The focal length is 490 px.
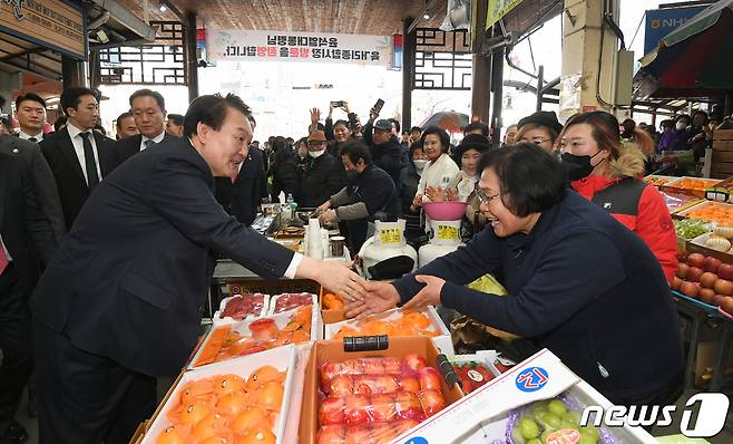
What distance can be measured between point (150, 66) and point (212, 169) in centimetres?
1144

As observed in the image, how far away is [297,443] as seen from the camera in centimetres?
129

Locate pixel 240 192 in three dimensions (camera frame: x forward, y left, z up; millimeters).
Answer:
(4164, 1070, 250)

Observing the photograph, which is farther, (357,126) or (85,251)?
(357,126)

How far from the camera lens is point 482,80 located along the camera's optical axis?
810cm

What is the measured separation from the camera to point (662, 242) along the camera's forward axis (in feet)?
7.74

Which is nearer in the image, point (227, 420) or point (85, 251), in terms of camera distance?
point (227, 420)

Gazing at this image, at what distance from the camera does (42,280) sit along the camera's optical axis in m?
1.80

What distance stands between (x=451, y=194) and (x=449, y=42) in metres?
9.70

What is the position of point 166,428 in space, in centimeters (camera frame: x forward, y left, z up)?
(139, 56, -58)

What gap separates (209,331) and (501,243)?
4.22 feet

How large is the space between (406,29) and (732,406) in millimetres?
10371

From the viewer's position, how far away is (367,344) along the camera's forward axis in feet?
5.57

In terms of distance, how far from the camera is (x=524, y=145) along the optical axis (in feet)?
5.30

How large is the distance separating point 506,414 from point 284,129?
43.8ft

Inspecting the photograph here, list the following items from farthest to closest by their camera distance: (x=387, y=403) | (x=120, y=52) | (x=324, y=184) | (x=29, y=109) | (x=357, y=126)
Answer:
(x=120, y=52)
(x=357, y=126)
(x=324, y=184)
(x=29, y=109)
(x=387, y=403)

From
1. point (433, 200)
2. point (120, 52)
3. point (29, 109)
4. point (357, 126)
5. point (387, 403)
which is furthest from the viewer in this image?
point (120, 52)

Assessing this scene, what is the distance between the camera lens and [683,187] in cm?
473

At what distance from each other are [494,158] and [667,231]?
1.29m

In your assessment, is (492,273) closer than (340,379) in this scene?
No

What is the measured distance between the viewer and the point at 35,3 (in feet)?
15.8

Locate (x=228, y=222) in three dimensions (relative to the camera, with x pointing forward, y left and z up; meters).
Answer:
(1.71, 0.48, 0.00)

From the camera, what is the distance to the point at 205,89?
12008mm
